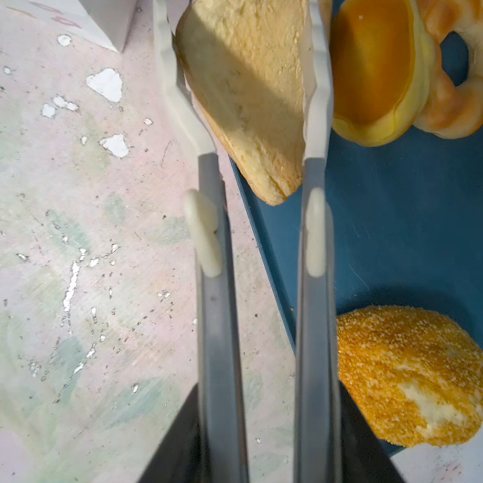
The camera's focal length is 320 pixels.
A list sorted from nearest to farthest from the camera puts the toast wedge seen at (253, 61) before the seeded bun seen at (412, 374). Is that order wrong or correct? Correct.
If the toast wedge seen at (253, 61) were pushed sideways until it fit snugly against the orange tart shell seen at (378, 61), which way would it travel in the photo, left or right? Right.
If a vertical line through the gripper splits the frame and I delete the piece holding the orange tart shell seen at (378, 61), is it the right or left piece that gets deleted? Right.
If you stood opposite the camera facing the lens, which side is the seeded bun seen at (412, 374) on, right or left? Left.
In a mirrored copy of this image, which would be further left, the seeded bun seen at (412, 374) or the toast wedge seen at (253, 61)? The seeded bun.
